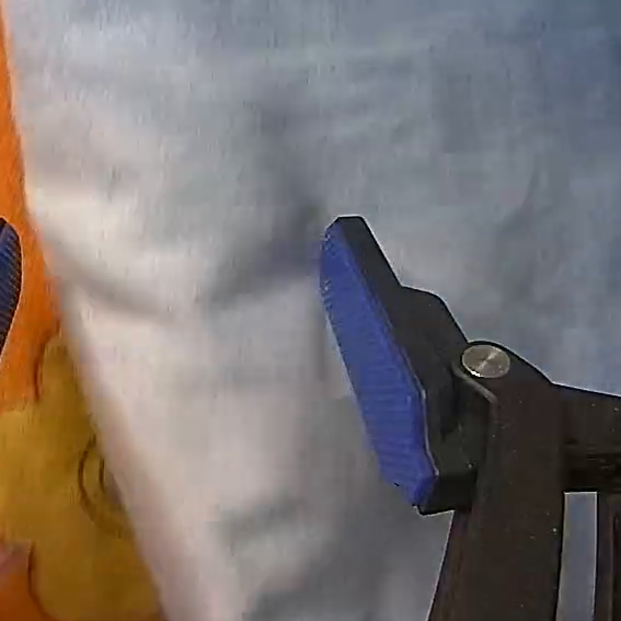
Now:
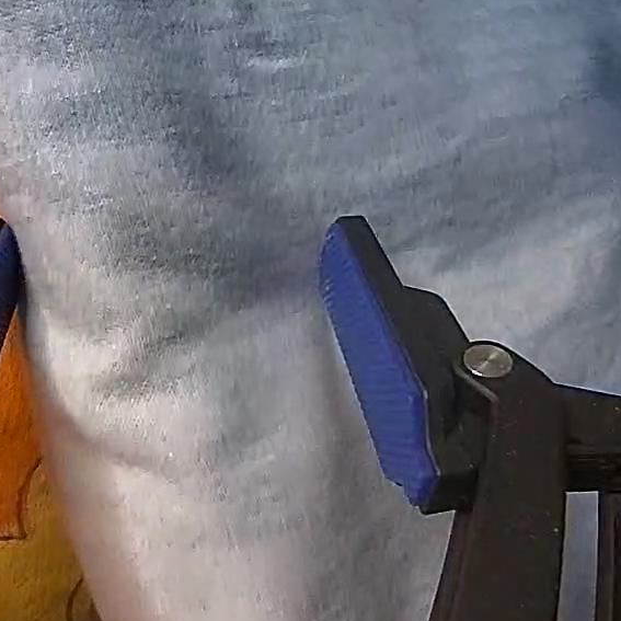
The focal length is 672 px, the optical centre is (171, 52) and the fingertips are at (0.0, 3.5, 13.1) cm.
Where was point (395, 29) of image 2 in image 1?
out of view
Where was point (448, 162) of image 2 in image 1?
[428, 75]
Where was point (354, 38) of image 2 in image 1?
out of view
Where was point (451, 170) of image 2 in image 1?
[431, 84]
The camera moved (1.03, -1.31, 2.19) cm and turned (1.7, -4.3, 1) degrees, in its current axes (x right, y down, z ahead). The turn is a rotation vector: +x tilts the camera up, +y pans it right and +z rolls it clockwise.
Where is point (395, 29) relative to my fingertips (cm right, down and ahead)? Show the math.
Match in image 1: out of view, so can't triangulate
Depth by eye ≈ 14.3 cm
Right of the camera ≈ 5.0 cm
Down from the camera ≈ -0.5 cm
Offset = (right, down, depth) − fingertips = (5.0, -0.5, 14.3) − (0.0, 3.5, 13.1) = (5.0, -4.0, 1.2) cm
Is that point where the fingertips would close? no
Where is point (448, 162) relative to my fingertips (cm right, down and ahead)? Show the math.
Match in image 1: (428, 75)
Lens distortion: too large to triangulate
Depth by eye ≈ 13.5 cm
Right of the camera ≈ 6.0 cm
Down from the camera ≈ 2.4 cm
Offset = (right, down, depth) − fingertips = (6.0, 2.4, 13.5) − (0.0, 3.5, 13.1) = (6.0, -1.1, 0.4) cm
Is that point where the fingertips would close? no
